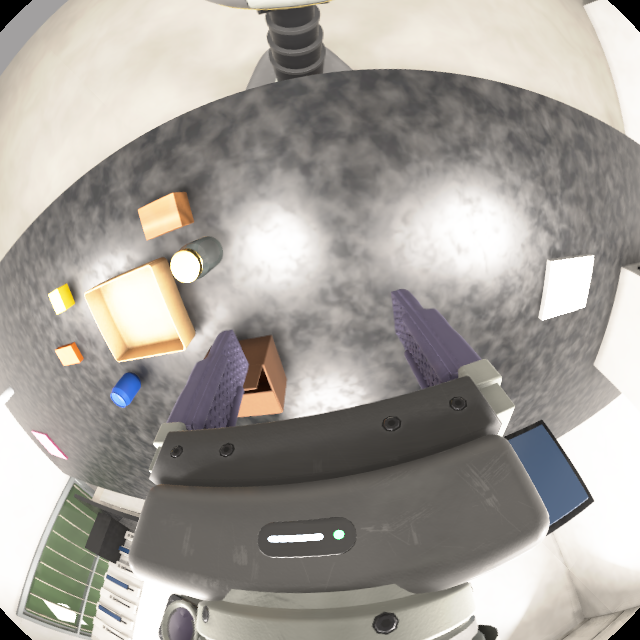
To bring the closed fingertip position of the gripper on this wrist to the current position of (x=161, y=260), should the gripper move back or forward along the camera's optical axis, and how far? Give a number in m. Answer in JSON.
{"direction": "forward", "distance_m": 0.257}

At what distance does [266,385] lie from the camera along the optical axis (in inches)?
21.80

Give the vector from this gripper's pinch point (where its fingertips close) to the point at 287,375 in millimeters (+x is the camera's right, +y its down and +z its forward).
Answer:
(-69, 116, 407)

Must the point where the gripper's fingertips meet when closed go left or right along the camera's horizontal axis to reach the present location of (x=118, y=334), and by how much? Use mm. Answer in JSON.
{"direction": "left", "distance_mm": 477}

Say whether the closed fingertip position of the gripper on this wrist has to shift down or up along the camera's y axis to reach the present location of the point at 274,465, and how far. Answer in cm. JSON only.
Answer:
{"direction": "down", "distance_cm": 2.8}

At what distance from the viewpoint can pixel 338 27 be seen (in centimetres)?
68.8

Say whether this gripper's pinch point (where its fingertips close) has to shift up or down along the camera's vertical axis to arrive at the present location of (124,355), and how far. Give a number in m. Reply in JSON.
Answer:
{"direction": "down", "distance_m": 0.078}

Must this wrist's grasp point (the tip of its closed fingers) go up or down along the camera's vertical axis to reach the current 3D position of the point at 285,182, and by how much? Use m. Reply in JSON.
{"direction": "up", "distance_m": 0.232}

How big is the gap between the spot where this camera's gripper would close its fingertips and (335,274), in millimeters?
319

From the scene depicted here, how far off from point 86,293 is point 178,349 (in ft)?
0.832

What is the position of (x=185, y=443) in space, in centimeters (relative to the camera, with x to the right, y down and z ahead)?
(-4.0, 3.7, 6.4)

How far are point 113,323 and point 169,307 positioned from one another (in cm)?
22.0

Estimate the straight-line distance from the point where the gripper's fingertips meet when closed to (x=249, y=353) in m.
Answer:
0.339

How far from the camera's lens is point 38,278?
41.7cm

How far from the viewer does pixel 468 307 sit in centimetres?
49.4

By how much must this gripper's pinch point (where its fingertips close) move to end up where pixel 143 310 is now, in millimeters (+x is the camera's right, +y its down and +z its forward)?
(-380, -27, 320)

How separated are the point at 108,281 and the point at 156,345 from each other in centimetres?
18.1

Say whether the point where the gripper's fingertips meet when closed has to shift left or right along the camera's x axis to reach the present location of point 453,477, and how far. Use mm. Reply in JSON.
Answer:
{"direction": "right", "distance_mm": 29}

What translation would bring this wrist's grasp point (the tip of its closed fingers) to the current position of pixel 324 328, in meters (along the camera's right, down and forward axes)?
(0.012, 0.010, 0.355)

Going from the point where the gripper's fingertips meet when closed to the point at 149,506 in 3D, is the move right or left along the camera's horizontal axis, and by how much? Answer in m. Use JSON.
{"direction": "left", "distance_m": 0.041}
